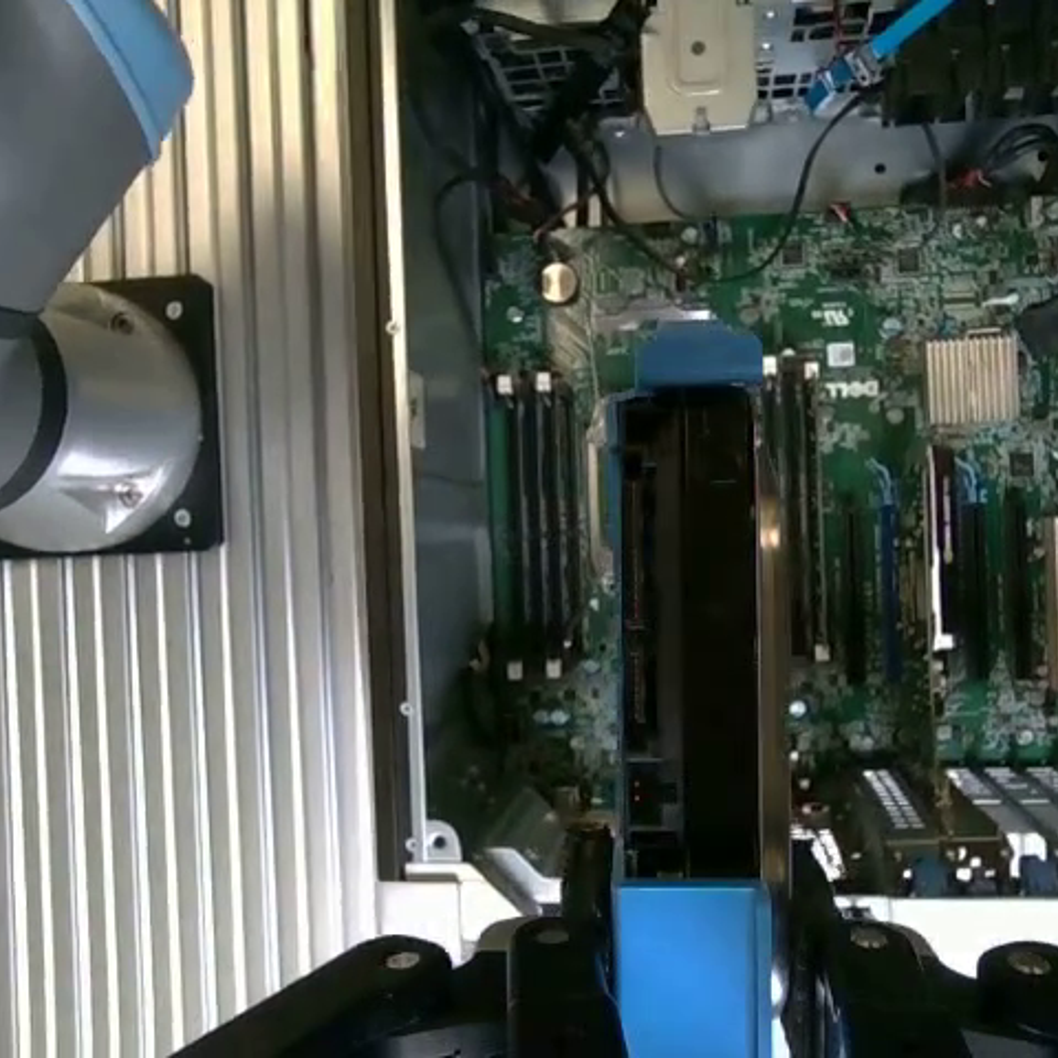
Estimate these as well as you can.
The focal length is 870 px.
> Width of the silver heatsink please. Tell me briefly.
Somewhere near 4.5 cm.
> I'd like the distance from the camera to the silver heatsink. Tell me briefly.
Around 43.3 cm.
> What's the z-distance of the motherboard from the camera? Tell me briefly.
Somewhere near 44.4 cm.
